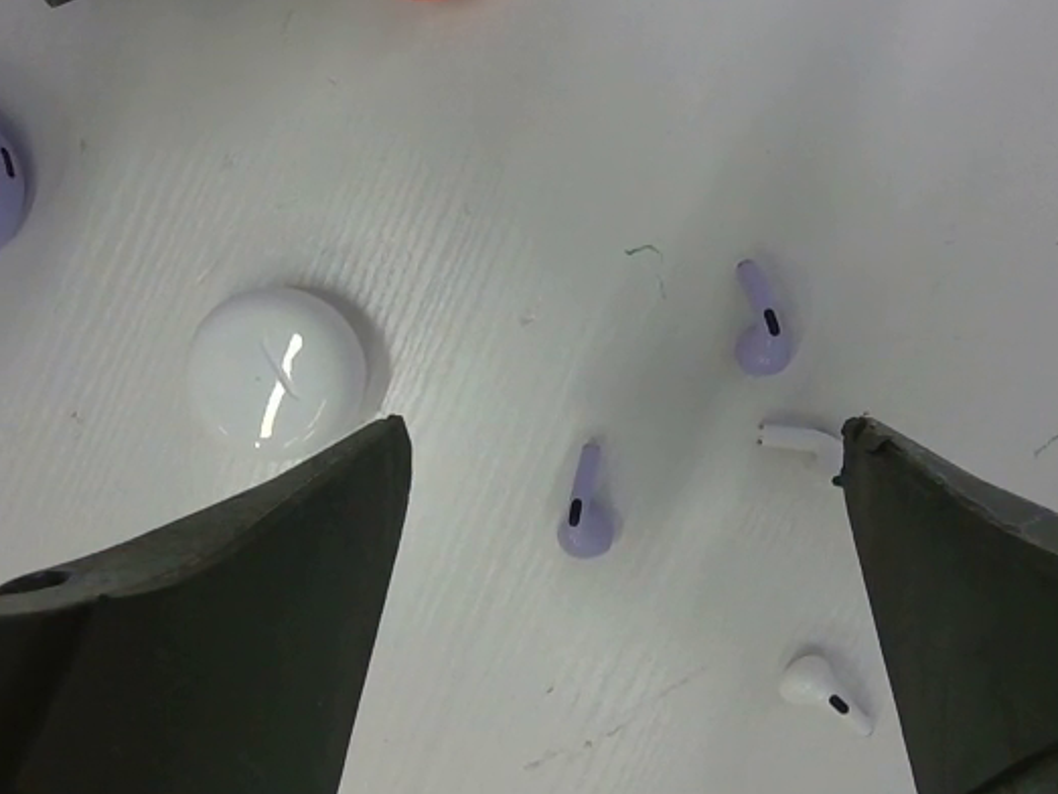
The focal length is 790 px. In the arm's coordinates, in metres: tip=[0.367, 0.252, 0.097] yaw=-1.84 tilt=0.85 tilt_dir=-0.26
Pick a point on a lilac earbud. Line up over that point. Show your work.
Lilac earbud: pixel (763, 351)
Going straight down, the gripper lands at: (629, 390)
Gap right in the image ≈ 0.038 m
Gap up in the image ≈ 0.013 m
Image right, in the arm's axes = (cos(yaw), sin(yaw)) = (cos(-1.84), sin(-1.84)) = (-0.266, -0.964)
Image up, in the arm's axes = (-sin(yaw), cos(yaw)) = (0.964, -0.266)
Move = gap right × image right + gap up × image up = 0.038 × (-0.266, -0.964) + 0.013 × (0.964, -0.266) = (0.002, -0.040) m
New position = tip + move = (0.367, 0.252) + (0.002, -0.040) = (0.369, 0.212) m
Distance to move = √(0.002² + (-0.040)²) = 0.040 m
Lined up to begin with (within 0.02 m)? 0.040 ≥ 0.02, so no
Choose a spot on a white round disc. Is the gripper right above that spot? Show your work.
White round disc: pixel (276, 361)
Going straight down, the gripper lands at: (629, 390)
Gap right in the image ≈ -0.096 m
Gap up in the image ≈ 0.010 m
Image right, in the arm's axes = (cos(yaw), sin(yaw)) = (cos(-1.84), sin(-1.84)) = (-0.266, -0.964)
Image up, in the arm's axes = (-sin(yaw), cos(yaw)) = (0.964, -0.266)
Move = gap right × image right + gap up × image up = -0.096 × (-0.266, -0.964) + 0.010 × (0.964, -0.266) = (0.035, 0.090) m
New position = tip + move = (0.367, 0.252) + (0.035, 0.090) = (0.402, 0.342) m
Distance to move = √(0.035² + 0.090²) = 0.097 m
Lined up (within 0.02 m)? 0.097 ≥ 0.02, so no
